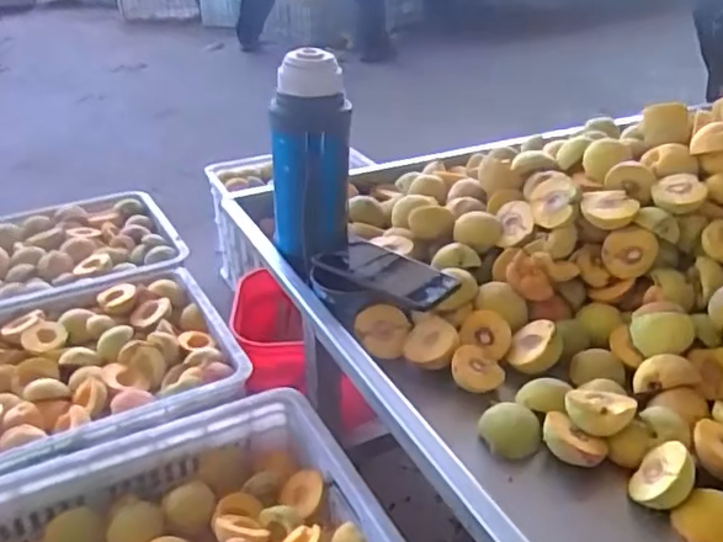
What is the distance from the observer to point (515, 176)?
96.3 centimetres

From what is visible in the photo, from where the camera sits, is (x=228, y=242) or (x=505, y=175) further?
(x=228, y=242)

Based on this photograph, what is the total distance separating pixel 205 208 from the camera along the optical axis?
95.35 inches

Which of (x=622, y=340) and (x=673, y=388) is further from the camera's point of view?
(x=622, y=340)

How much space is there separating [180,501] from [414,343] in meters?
0.358

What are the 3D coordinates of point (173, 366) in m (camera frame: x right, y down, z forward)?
(-0.276, 0.140, 1.043)

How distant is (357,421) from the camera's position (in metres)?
1.059

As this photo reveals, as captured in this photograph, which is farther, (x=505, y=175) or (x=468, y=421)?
(x=505, y=175)

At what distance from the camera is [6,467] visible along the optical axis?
839mm

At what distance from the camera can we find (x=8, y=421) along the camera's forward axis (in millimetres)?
918

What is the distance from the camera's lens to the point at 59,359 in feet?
3.430

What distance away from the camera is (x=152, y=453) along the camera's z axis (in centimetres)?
88.3

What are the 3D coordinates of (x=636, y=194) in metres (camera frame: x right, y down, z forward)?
(0.327, -0.092, 0.826)

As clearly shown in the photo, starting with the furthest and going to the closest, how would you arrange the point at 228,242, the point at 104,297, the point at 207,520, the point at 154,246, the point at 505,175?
1. the point at 228,242
2. the point at 154,246
3. the point at 104,297
4. the point at 505,175
5. the point at 207,520

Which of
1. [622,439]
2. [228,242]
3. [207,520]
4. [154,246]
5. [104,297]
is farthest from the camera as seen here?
[228,242]

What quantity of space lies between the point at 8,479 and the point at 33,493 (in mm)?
33

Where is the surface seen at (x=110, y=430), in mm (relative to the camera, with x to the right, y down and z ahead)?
(-315, 200, 892)

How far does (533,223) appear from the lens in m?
0.865

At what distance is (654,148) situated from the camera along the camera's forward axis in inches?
33.86

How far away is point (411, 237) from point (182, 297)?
461 mm

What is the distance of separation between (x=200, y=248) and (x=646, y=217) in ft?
5.734

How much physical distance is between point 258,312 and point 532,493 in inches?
28.83

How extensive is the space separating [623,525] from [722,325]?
0.258 m
